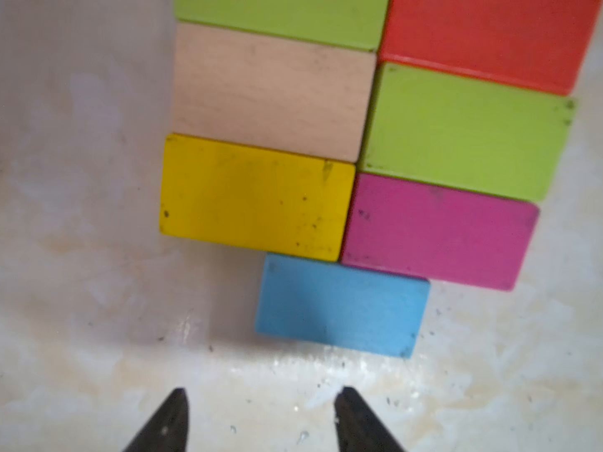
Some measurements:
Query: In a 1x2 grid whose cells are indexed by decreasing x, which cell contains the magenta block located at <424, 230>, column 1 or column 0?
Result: Column 0
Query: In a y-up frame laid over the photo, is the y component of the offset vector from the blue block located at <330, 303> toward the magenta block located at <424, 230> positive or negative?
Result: Positive
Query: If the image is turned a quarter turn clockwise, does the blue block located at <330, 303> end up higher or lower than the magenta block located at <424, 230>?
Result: Higher
